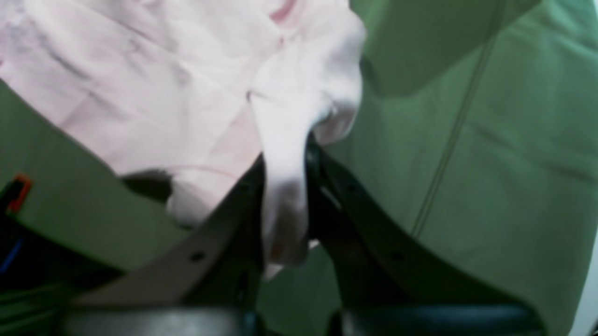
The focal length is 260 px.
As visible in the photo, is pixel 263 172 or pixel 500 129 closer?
pixel 263 172

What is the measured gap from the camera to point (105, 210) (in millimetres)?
229

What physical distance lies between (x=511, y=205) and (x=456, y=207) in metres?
0.06

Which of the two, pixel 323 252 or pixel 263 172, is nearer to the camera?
pixel 263 172

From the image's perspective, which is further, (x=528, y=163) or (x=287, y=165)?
(x=528, y=163)

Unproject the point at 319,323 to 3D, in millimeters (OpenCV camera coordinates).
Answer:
(17, 136, 224)

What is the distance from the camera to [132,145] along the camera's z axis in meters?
0.22

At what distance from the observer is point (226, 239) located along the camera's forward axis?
64 millimetres

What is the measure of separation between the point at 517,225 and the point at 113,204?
14.96 inches

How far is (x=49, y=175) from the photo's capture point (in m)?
0.23

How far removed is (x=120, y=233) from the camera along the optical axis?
0.742ft

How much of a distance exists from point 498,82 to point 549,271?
0.636ft

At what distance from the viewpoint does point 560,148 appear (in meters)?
0.26

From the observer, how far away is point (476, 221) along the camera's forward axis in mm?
244

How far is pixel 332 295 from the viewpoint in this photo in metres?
0.23

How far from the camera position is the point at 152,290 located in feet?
0.16

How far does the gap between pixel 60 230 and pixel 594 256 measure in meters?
0.50

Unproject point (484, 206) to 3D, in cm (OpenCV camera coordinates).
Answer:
(17.9, 3.7, 24.7)

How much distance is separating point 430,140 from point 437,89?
57 mm

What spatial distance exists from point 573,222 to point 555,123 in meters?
0.10

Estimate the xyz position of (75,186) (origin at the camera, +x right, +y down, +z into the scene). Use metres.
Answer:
(-0.204, 0.016, 0.230)
